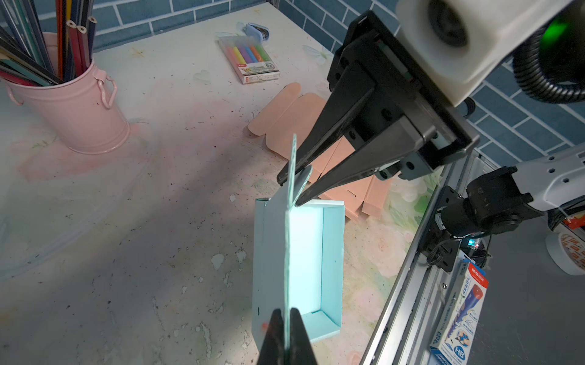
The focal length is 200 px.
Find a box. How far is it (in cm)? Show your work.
Pixel: (454, 336)
Opposite edges: (444, 308), (478, 319)
Apparent span = √((478 - 444)² + (319 - 308)²) = 36 px
Actual span ≈ 6.4 cm
Distance = focal length × actual span / apparent span = 200 × 6.4 / 36 = 35.6 cm
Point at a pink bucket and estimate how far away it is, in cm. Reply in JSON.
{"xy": [76, 105], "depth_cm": 26.3}
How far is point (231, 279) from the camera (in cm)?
30.8
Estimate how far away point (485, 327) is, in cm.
37.8
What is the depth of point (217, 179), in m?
0.368
